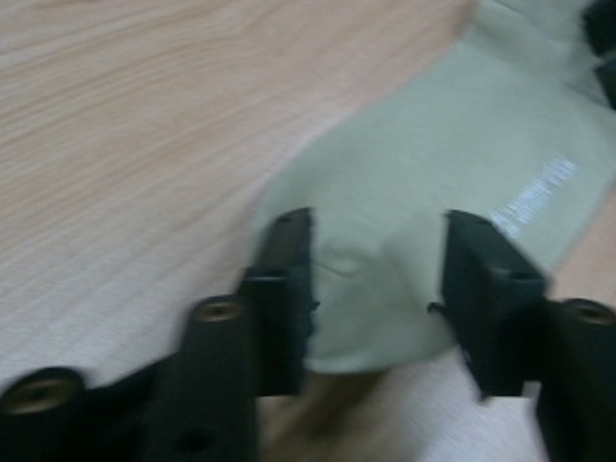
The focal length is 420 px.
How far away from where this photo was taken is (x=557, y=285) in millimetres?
121

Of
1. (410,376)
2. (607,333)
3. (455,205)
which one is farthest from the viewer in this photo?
(455,205)

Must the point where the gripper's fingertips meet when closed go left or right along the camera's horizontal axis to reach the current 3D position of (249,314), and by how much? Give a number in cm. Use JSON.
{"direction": "left", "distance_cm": 2.8}

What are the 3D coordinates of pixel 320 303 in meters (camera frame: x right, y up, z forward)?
(0.004, -0.020, 0.114)

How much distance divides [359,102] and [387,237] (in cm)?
5.2

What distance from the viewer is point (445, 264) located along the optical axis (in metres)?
0.094

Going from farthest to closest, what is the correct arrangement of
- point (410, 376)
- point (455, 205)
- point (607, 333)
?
point (455, 205) → point (410, 376) → point (607, 333)

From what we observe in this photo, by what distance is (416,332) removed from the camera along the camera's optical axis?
4.37 inches

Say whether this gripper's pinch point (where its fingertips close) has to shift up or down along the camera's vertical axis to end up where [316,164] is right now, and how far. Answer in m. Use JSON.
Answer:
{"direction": "up", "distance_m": 0.029}

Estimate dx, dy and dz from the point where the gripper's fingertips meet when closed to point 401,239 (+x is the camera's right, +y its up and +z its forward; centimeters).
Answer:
(1.0, 0.5, 1.2)

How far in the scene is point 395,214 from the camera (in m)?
0.128

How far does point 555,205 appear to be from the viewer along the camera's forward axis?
5.29 inches

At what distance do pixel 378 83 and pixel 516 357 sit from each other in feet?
0.359

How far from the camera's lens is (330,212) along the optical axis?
0.126 m

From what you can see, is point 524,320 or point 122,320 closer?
point 524,320

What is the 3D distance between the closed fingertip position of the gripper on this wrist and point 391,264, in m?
0.011

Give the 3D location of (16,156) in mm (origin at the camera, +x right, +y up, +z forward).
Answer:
(-84, 21, 126)

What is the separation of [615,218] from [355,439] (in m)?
0.113

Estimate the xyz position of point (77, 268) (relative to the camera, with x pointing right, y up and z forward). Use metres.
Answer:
(-0.060, -0.010, 0.114)

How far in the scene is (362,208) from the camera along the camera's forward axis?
0.128 metres

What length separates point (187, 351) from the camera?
62mm

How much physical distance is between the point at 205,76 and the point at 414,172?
78 millimetres

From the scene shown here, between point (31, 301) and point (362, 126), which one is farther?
point (362, 126)

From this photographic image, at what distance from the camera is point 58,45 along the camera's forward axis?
0.476 feet

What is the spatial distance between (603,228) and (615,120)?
0.051 metres

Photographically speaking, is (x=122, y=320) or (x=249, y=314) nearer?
(x=249, y=314)
